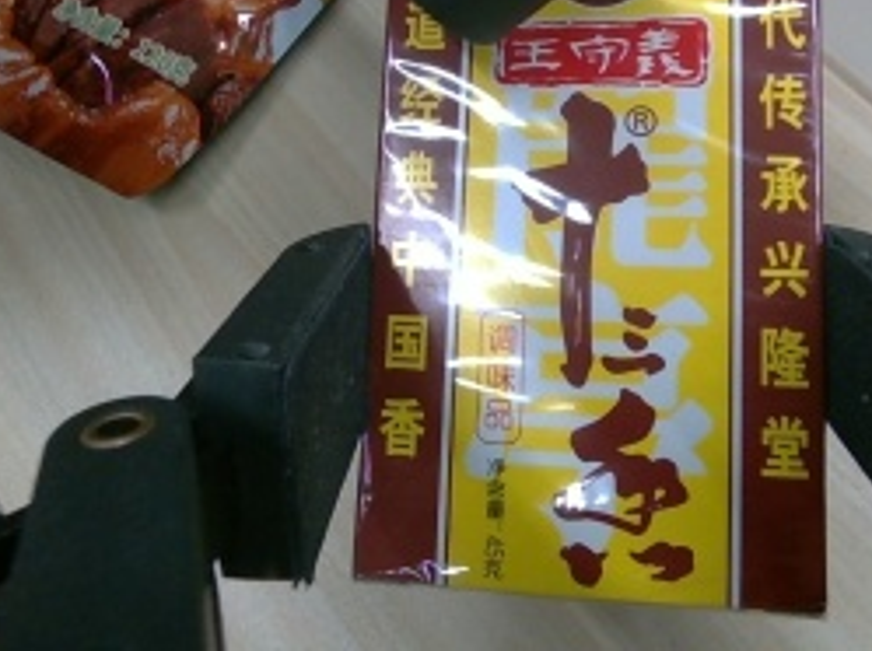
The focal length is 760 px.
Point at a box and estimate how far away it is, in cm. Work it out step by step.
Pixel: (593, 446)
Edge pixels: (376, 211), (817, 211)
Span in pixels = 817 - 376 = 441 px
True span ≈ 4.9 cm
Distance from the camera = focal length · true span / span in pixels = 760 · 4.9 / 441 = 8.4 cm
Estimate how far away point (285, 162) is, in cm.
19.2
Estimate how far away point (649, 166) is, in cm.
8.5
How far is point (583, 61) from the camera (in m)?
0.087
